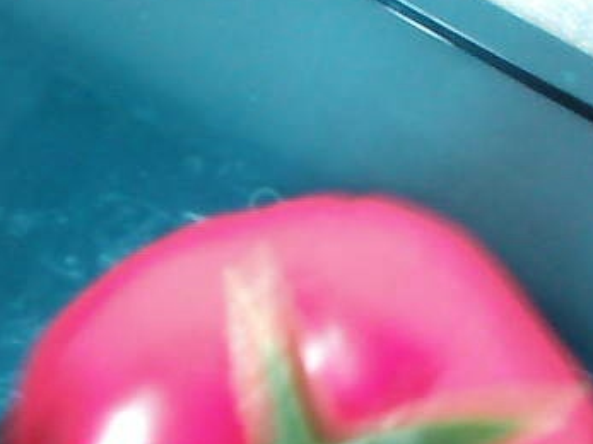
The straight-line distance between the tomato at (315,438) and the tray at (82,96) is 10.5 centimeters.
From the viewpoint of this photo, the tray at (82,96) is 16.2 centimeters away.
The spot at pixel (28,441) lies at roughly 9.3 centimeters from the camera.
Of the spot at pixel (409,79) and the tomato at (315,438), the one sitting further away is the spot at pixel (409,79).
